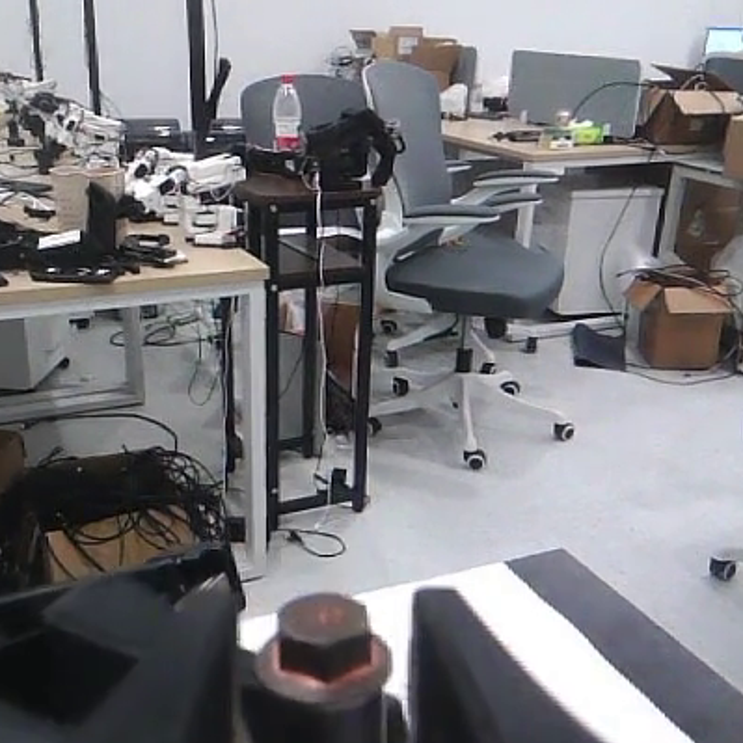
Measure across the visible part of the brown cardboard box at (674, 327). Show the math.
Real size ≈ 28.6 cm
Endpoints: (669, 367), (680, 286)
Size in the image = sqrt((680 - 669)^2 + (367 - 286)^2) = 82 px
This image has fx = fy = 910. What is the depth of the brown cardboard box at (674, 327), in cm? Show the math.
Depth = focal length * real size / size in the image = 910 * 28.6 / 82 = 317.4 cm
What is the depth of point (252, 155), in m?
2.077
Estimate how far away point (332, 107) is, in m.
2.219
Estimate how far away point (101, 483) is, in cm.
205.2
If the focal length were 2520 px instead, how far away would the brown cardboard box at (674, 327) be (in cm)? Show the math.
Depth = focal length * real size / size in the image = 2520 * 28.6 / 82 = 878.9 cm
